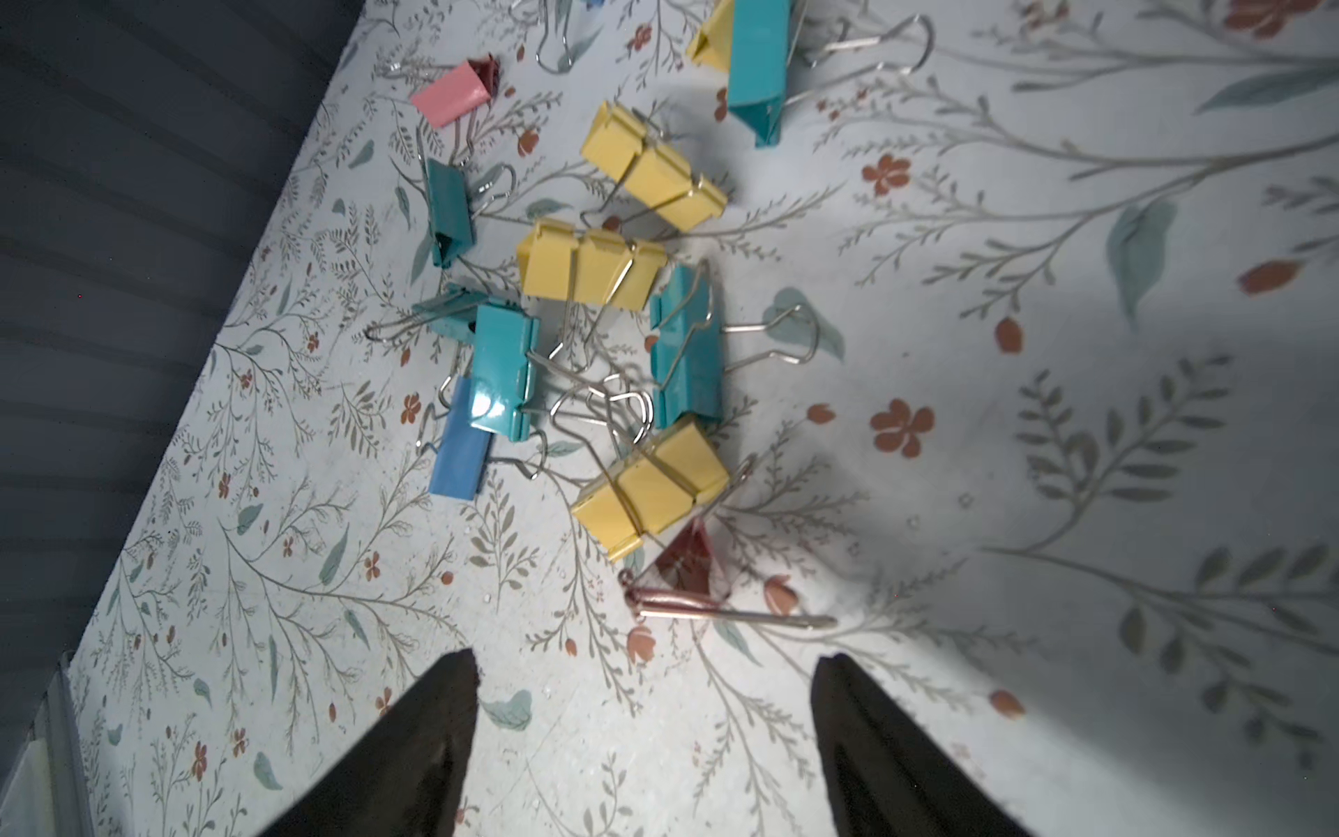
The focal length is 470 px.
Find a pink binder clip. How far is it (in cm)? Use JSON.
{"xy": [467, 88], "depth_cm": 26.7}
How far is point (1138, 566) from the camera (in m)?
0.109
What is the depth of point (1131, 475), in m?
0.113
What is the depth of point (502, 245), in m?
0.247
